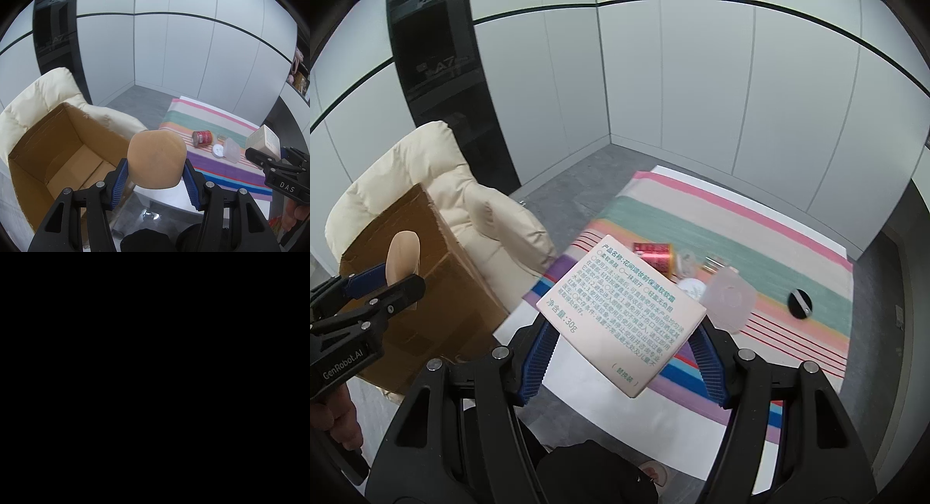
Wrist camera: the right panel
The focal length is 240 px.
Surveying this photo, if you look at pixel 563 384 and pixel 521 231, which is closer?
pixel 563 384

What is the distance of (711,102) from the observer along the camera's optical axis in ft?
3.273

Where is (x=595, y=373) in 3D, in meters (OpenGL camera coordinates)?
(-0.038, -0.185, -0.309)

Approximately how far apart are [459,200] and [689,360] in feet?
2.136

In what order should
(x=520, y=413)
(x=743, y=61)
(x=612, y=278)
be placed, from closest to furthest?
(x=612, y=278) → (x=520, y=413) → (x=743, y=61)

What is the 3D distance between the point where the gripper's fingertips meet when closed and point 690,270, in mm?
290

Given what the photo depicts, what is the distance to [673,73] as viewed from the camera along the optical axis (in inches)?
39.37

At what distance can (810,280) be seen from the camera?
0.364 metres

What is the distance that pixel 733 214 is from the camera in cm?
48.4

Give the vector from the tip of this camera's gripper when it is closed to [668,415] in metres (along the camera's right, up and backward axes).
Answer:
(0.063, -0.196, -0.134)

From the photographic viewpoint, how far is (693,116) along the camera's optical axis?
3.682ft

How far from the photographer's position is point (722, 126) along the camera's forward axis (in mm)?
1054

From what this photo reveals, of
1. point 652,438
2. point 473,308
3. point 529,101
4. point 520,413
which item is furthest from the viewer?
point 529,101

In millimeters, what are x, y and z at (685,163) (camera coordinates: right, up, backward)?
(394, 503, -1374)

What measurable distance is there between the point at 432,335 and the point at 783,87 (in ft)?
4.403

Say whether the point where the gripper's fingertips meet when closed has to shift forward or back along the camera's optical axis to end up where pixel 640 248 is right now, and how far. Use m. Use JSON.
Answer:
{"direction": "forward", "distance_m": 0.240}

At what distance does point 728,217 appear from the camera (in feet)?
1.569

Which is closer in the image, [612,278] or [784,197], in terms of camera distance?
[612,278]

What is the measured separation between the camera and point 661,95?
45.07 inches

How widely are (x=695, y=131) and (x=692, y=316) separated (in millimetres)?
1334

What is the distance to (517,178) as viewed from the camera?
1.228m

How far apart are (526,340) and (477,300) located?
264 millimetres

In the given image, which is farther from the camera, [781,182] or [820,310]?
[781,182]

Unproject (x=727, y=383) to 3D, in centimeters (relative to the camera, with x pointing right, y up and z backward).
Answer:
(3.5, -4.6, -6.4)

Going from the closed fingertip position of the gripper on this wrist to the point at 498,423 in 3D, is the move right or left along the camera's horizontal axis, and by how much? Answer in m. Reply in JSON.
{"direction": "left", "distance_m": 0.033}

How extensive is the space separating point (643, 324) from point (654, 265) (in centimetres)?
27.7

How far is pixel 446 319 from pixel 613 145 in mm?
1649
